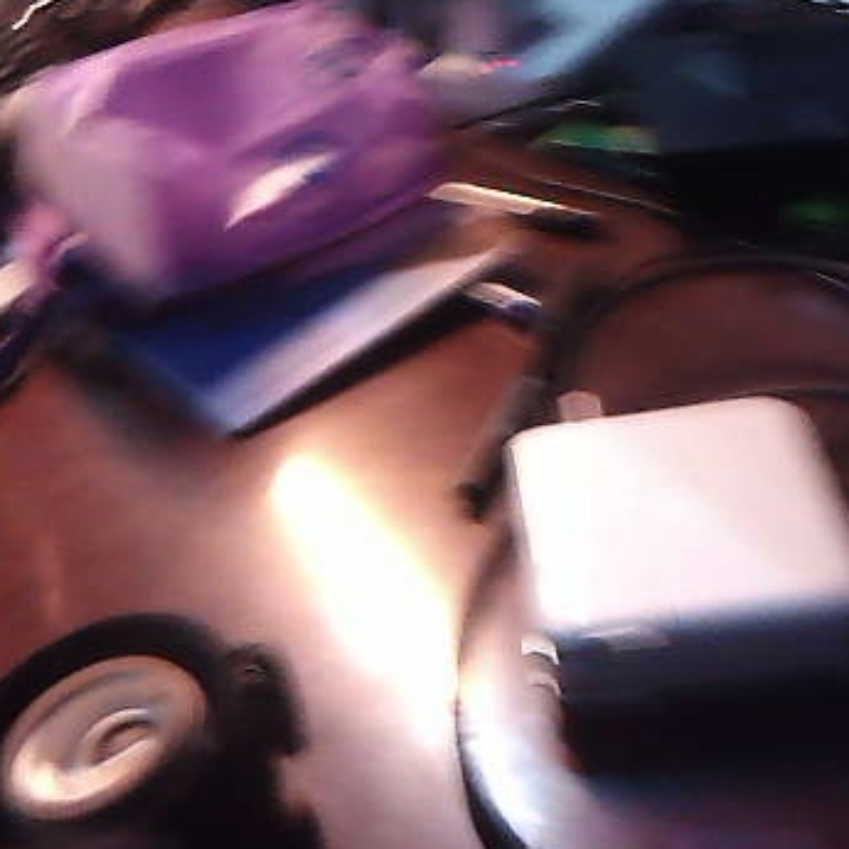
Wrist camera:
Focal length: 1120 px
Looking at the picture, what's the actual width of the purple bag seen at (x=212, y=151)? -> That'd be about 0.097 m.
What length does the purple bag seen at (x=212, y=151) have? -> Roughly 0.153 m.
